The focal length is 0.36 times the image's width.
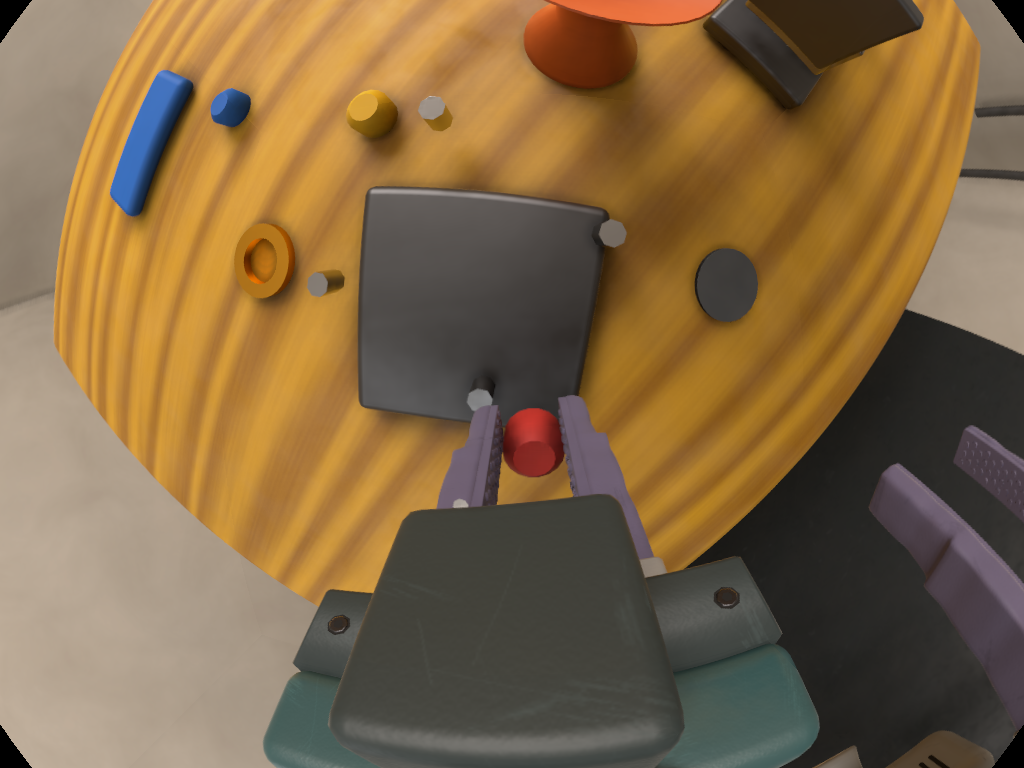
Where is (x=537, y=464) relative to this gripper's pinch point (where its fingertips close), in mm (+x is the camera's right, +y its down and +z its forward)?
(3, 19, -11)

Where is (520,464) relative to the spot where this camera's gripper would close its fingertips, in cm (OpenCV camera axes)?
(-0.5, 1.9, -1.1)

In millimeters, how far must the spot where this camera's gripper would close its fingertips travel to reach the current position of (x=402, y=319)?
96

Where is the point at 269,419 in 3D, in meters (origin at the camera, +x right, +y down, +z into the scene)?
(-0.195, 0.029, 0.254)

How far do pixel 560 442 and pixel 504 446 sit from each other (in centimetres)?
2.4

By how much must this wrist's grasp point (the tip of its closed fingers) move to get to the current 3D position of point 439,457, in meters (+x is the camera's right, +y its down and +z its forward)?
(-0.060, 0.037, 0.090)

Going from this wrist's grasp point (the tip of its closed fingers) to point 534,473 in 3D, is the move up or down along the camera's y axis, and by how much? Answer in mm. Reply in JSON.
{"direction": "down", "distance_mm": 24}

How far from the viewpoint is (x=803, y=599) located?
62.1cm

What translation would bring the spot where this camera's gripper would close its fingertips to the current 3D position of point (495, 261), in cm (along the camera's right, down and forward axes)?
(-1.7, -8.1, 2.4)

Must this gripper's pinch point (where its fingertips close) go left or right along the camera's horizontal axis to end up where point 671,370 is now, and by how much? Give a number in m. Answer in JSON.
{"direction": "right", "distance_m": 0.097}

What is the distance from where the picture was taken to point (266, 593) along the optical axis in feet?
3.251

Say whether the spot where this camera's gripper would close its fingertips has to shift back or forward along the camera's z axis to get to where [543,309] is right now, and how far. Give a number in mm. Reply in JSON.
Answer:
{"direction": "forward", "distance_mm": 33}

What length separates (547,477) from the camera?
0.261 meters

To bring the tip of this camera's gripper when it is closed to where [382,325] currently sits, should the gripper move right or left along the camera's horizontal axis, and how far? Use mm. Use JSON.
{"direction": "left", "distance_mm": 84}

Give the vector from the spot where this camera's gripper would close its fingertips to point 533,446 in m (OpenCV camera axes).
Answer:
(0.001, 0.011, -0.014)

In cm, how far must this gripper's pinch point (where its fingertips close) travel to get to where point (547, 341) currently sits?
5.7

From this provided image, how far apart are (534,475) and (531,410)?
30mm

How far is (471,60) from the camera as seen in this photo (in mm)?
163

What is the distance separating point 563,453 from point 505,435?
0.089ft

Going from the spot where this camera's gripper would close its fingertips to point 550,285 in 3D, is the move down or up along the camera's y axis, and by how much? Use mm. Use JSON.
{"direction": "up", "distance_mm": 69}
